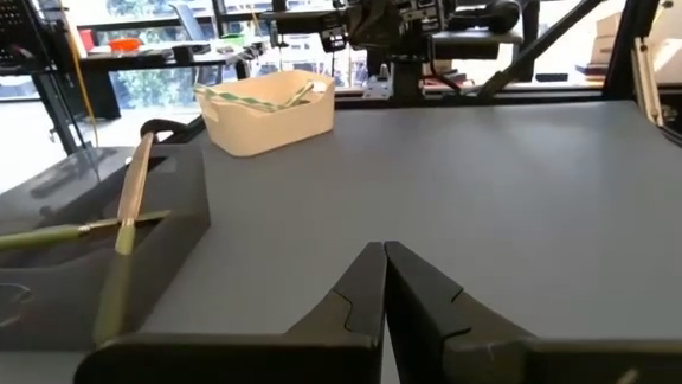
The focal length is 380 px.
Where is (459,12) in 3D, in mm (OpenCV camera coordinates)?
(338, -509, 1075)

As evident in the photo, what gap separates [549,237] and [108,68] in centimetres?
237.3

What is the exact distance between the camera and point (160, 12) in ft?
10.272

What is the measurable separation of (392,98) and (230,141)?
31.6 centimetres

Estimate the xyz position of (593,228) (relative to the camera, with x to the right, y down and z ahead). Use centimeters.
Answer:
(23.6, 3.4, 35.1)

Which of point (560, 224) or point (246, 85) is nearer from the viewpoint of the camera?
point (560, 224)

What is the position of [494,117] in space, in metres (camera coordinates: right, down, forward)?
(0.253, -0.122, 0.627)

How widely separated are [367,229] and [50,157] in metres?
3.506

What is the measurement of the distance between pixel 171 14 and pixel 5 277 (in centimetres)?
348.4

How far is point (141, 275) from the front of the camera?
28.7 cm

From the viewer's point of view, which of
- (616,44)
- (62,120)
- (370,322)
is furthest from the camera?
(62,120)

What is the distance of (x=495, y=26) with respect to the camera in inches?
41.09

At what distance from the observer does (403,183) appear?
45.4cm

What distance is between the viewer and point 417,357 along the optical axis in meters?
0.072

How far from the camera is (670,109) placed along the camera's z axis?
25.32 inches

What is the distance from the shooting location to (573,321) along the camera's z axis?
26.1 cm

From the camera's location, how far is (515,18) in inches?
40.41

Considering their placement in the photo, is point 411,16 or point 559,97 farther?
point 559,97

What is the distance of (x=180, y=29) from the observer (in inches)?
122.02

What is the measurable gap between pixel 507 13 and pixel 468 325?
3.815ft

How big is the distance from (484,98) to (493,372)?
0.713 metres

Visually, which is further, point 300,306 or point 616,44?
point 616,44

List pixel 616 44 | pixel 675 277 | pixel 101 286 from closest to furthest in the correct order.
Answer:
pixel 101 286, pixel 675 277, pixel 616 44
